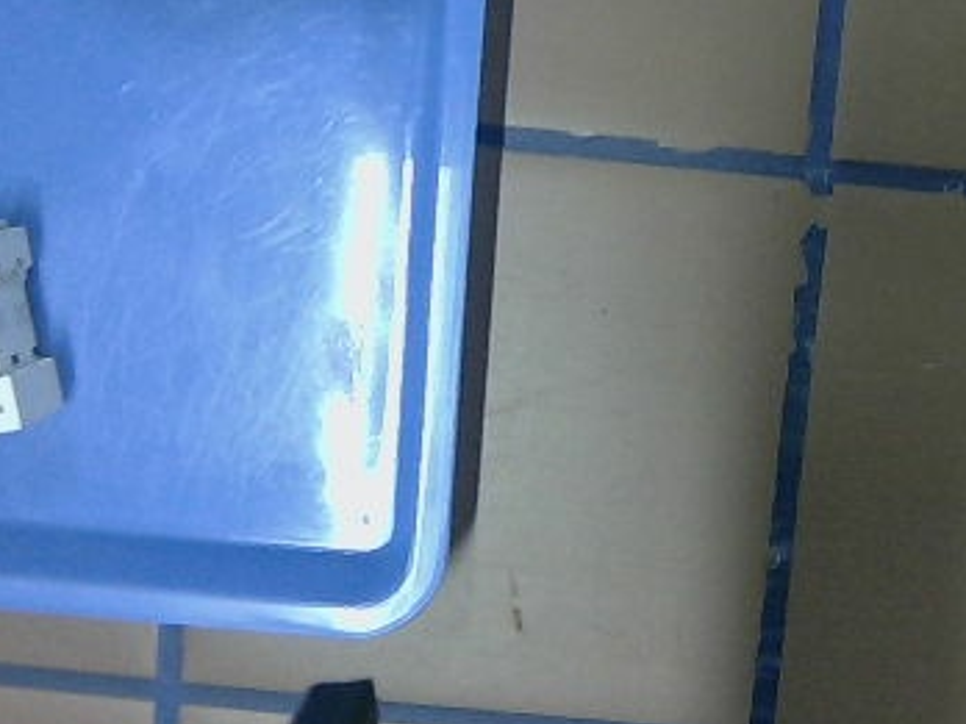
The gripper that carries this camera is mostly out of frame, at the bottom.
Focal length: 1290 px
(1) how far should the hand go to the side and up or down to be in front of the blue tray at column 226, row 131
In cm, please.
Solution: left: 18.2, then up: 6.1
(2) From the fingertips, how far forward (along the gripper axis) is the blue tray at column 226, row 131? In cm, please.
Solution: 34.0
